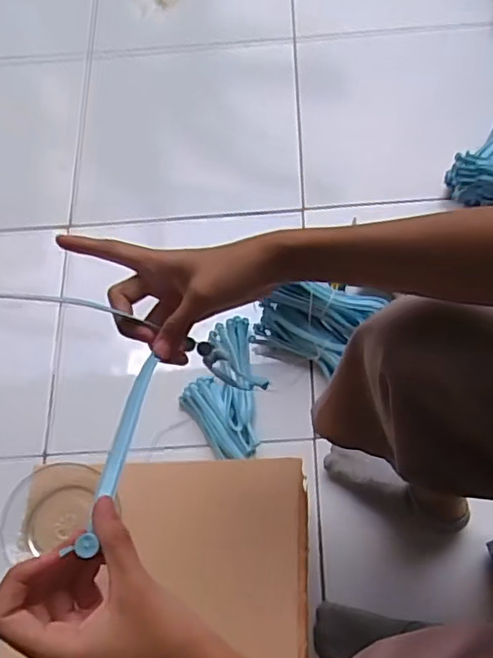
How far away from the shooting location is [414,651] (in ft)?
1.189

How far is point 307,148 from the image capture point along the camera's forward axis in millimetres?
1348

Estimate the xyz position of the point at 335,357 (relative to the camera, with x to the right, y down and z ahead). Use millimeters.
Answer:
(128, 44, 816)

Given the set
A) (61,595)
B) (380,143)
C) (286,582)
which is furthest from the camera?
(380,143)

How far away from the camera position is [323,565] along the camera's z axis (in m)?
0.733

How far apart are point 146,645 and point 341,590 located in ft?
1.627

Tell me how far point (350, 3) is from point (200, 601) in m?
1.298

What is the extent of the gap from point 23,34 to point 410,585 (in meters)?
1.505

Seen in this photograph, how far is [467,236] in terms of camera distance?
38.5 centimetres

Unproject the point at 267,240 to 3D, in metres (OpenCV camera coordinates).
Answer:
(0.017, -0.060, 0.419)

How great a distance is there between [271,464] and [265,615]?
14.3 cm

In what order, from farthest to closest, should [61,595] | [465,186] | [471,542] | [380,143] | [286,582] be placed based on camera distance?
[380,143]
[465,186]
[471,542]
[286,582]
[61,595]

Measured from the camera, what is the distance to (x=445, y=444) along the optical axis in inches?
17.74

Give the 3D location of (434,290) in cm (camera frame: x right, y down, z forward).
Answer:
(13.4, -2.6, 40.3)

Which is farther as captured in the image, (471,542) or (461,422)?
(471,542)

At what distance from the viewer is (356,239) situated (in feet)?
1.346

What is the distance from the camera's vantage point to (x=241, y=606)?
52.4 centimetres

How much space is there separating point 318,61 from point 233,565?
3.174ft

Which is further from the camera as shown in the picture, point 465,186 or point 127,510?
point 465,186

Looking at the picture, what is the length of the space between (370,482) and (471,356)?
0.367m

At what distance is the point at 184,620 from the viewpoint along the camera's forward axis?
1.000ft

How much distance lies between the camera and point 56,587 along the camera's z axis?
12.76 inches

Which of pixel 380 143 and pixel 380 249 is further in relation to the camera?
pixel 380 143
